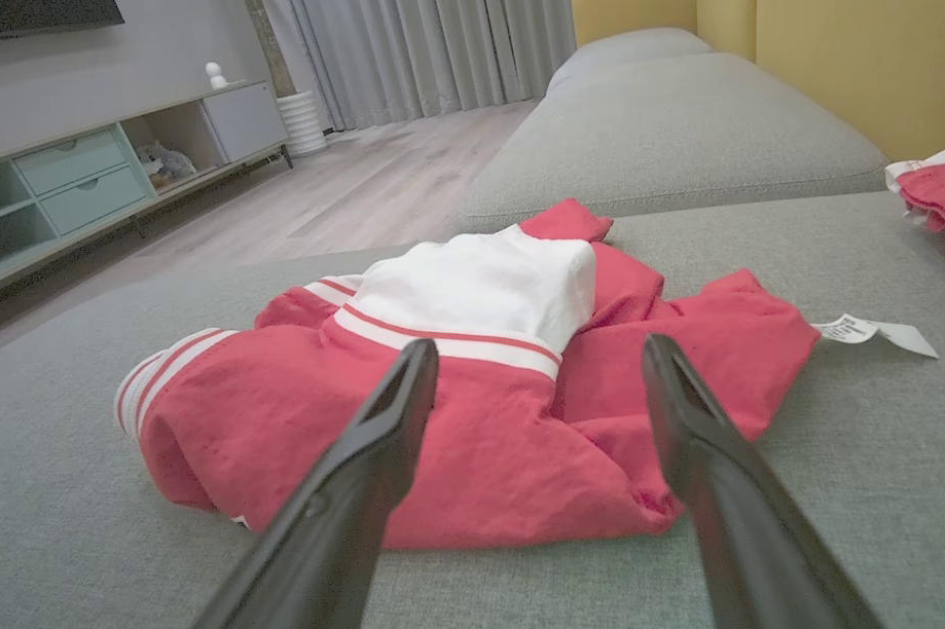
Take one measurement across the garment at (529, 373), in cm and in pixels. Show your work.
Physical size ≈ 30.6 cm
Opposite edges: (117, 410), (809, 349)
Apparent size = √((809 - 117)² + (410 - 349)²) = 695 px
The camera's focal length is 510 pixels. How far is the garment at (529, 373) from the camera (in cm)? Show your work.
Depth = focal length · physical size / apparent size = 510 · 30.6 / 695 = 22.5 cm
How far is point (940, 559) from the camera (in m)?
0.15
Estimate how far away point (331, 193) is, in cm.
226.8
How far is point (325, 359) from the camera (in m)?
0.23
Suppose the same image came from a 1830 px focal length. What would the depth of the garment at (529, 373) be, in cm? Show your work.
Depth = focal length · physical size / apparent size = 1830 · 30.6 / 695 = 80.6 cm
